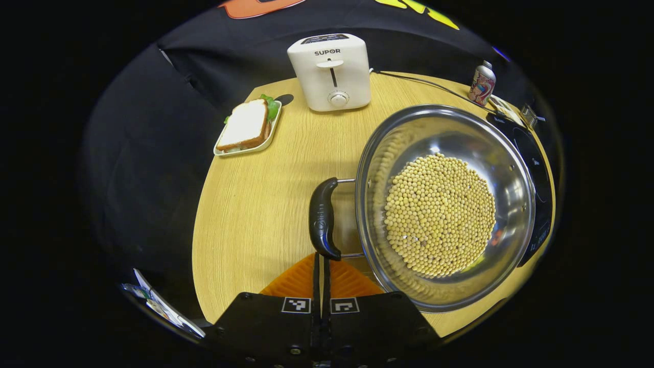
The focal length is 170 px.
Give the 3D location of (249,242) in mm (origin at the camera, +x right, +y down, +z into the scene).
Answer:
(-101, 83, 188)

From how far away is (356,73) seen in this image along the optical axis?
0.599 ft

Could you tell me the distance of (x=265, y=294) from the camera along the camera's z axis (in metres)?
0.075

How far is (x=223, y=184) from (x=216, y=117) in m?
0.406

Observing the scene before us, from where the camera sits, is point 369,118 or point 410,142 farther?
point 369,118

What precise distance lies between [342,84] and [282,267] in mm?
296

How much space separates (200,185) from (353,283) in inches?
23.80

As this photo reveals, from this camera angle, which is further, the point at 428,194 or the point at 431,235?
the point at 428,194

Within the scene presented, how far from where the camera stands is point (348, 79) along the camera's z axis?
19.3 cm

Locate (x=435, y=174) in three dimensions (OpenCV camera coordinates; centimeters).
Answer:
(15.1, -2.0, 18.9)

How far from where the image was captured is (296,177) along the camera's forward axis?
0.723ft

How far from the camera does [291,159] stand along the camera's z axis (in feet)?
0.773

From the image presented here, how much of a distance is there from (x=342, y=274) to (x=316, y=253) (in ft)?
0.133

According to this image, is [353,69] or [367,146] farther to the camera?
[353,69]

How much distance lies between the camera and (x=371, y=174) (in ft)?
0.493

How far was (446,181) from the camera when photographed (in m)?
0.182

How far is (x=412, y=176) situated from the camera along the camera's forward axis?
0.193 meters

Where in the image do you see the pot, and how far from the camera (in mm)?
[444,204], 169 mm
